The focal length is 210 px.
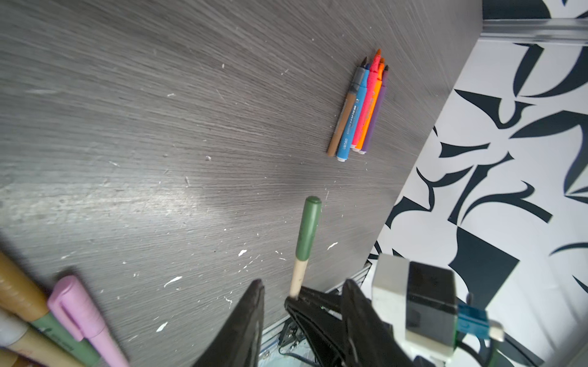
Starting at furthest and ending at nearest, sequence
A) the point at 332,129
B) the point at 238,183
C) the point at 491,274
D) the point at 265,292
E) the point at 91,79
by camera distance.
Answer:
the point at 491,274
the point at 265,292
the point at 332,129
the point at 238,183
the point at 91,79

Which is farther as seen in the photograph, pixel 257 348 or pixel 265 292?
pixel 265 292

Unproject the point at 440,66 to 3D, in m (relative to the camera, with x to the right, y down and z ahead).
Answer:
(0.295, -0.215, 0.429)

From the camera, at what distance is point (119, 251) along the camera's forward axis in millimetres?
162

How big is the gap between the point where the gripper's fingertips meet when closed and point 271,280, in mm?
263

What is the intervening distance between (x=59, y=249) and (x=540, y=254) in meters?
0.790

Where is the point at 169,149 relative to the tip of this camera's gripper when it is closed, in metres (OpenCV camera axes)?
(-0.099, -0.070, 0.061)

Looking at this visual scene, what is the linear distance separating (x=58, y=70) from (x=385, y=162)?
0.461 metres

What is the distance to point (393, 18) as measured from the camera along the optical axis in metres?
0.265

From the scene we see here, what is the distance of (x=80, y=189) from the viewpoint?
131mm

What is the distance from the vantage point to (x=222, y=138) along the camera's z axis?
0.591 feet

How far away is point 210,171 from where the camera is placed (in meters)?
0.184

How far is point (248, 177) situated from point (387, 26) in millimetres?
251

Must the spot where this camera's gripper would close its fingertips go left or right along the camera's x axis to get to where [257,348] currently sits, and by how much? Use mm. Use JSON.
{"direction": "left", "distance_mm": 17}

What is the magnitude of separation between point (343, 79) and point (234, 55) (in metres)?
0.140

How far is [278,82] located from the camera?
19.3 centimetres

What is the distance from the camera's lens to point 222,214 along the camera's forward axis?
0.700ft

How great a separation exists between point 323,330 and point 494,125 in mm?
641

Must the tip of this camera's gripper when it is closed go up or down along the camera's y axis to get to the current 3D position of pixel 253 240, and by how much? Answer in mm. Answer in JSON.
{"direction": "down", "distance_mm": 26}

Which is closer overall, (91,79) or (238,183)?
(91,79)

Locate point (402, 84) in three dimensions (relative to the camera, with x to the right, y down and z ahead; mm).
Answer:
(179, -148, 355)

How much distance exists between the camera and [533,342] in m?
0.466

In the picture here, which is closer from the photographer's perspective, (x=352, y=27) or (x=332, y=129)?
(x=352, y=27)

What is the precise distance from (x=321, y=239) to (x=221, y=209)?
23.3 centimetres

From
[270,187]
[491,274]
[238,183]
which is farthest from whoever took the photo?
[491,274]

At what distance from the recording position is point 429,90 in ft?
1.453

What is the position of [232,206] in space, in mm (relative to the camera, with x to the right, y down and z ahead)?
(-71, 30, 219)
